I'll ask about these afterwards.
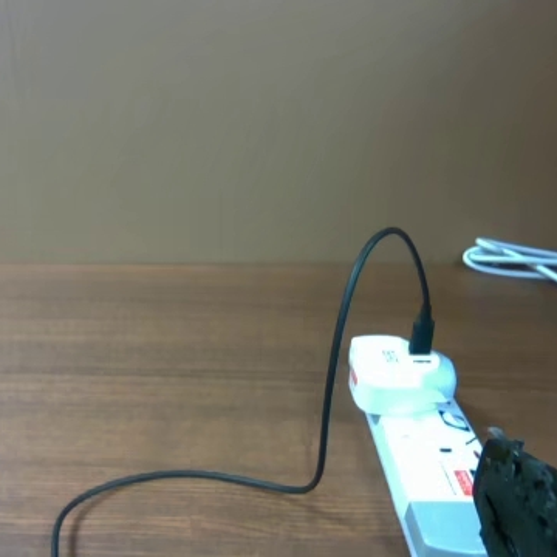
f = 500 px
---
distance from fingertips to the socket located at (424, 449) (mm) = 266
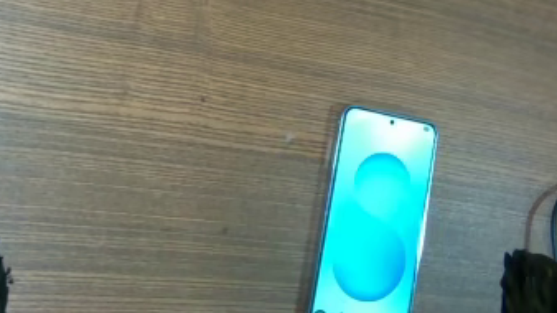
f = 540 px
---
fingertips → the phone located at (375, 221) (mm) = 263
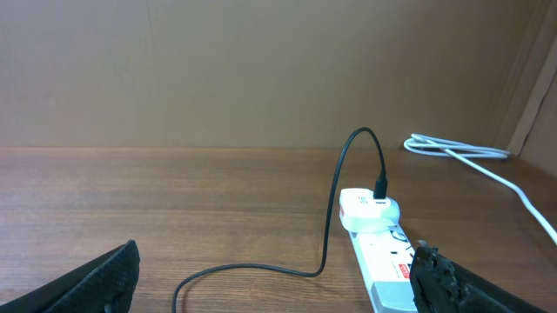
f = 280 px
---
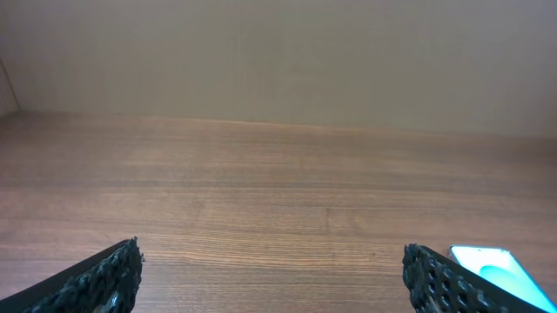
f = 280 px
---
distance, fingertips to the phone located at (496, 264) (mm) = 331
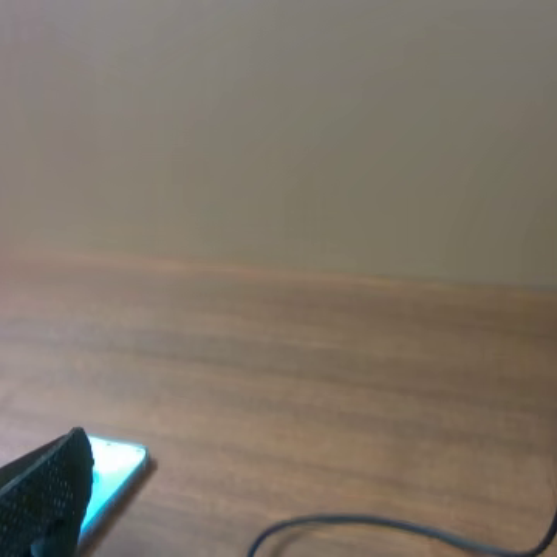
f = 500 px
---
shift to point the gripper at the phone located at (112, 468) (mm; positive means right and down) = (-156, 193)
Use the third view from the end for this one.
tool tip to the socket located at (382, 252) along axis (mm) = 174
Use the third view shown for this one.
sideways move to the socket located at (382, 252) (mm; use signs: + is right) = 120
